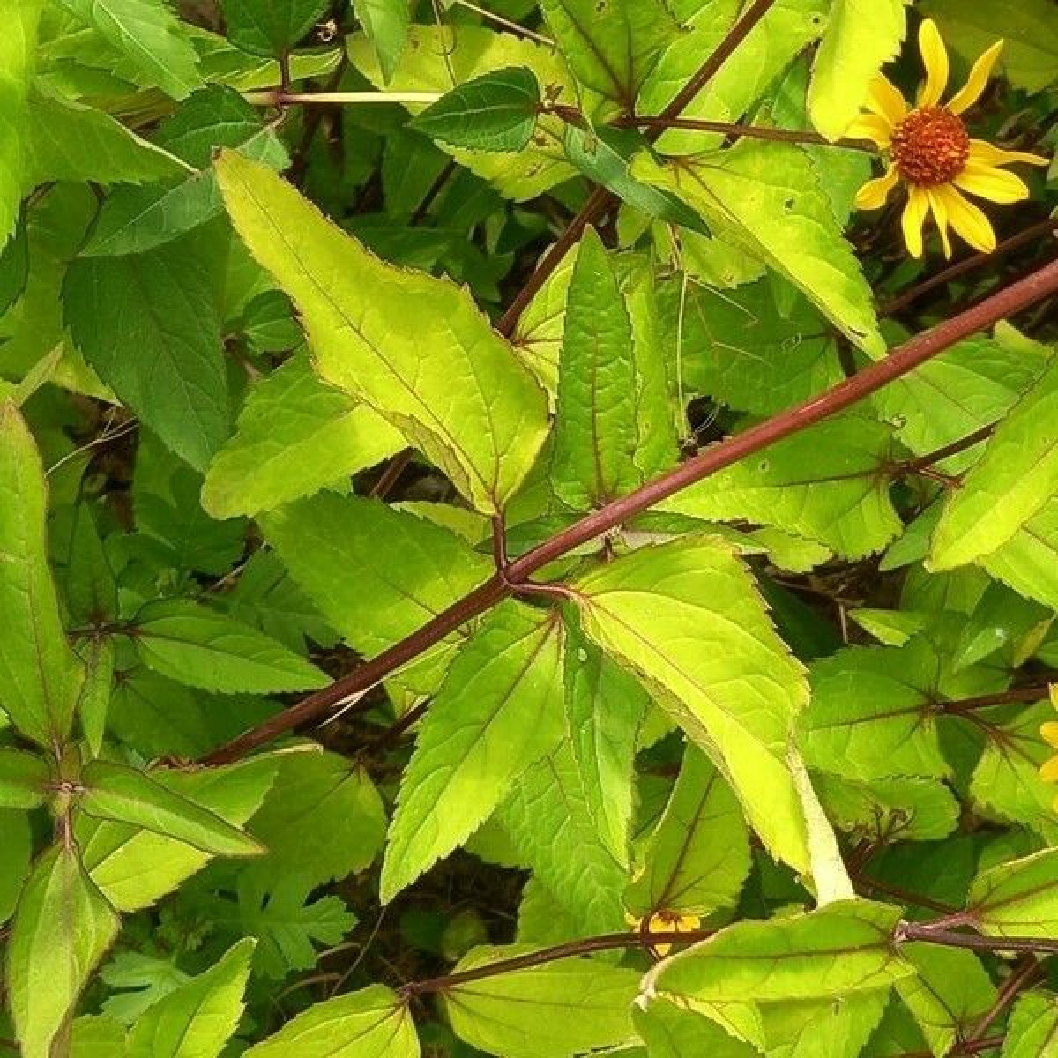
Can you estimate how far the orange-brown flower disc at [930, 147] is from the reddish-brown stem at [556, 954] (inches)?
Approx. 9.0 inches
Camera-to-reddish-brown stem at [556, 954] range (inches)?
Approx. 18.3 inches
Which has more distance from the camera: the orange-brown flower disc or the dark green leaf at [485, 111]?
The orange-brown flower disc
